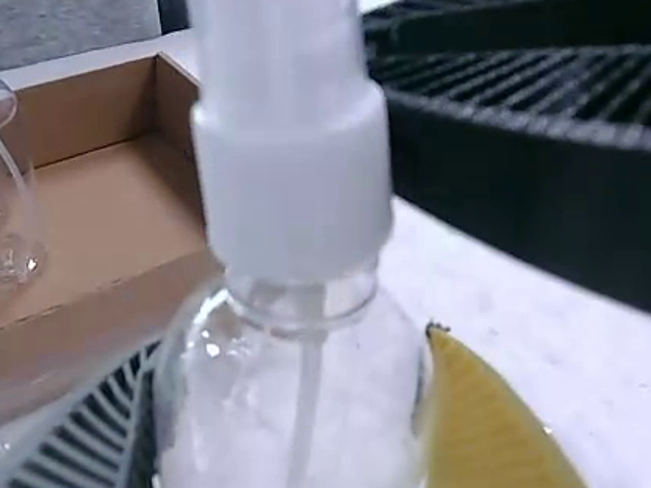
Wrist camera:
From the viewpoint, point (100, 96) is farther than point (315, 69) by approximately 29.7 cm.
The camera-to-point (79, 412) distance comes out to 9.4 cm.
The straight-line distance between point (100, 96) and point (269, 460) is 31.7 cm.
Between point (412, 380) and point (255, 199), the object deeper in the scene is point (412, 380).
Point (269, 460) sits 9.4 cm from the camera.
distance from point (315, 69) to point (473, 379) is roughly 5.6 cm
